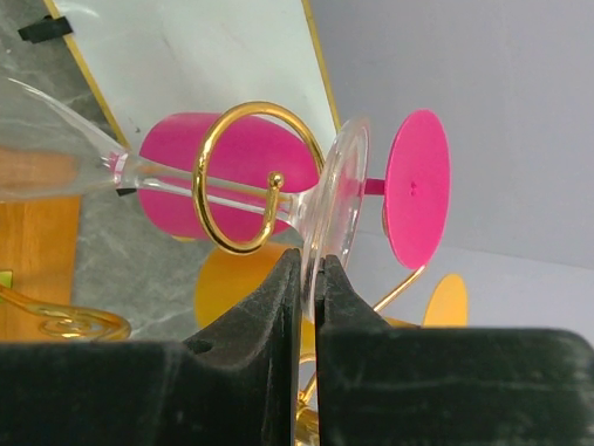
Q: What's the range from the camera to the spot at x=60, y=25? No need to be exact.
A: Somewhere near 37 centimeters.
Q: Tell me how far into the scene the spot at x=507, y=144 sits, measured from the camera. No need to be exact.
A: It's about 52 centimeters away.
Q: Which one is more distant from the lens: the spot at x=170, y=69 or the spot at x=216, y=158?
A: The spot at x=170, y=69.
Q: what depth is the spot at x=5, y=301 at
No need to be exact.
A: Around 38 centimeters.
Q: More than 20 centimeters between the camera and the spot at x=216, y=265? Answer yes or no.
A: yes
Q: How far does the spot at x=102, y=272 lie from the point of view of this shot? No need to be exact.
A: The spot at x=102, y=272 sits about 46 centimeters away.
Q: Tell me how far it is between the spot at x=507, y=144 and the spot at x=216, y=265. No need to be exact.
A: Around 38 centimeters, point to point.
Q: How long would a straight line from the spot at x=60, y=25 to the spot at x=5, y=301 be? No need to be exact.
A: ~22 centimeters
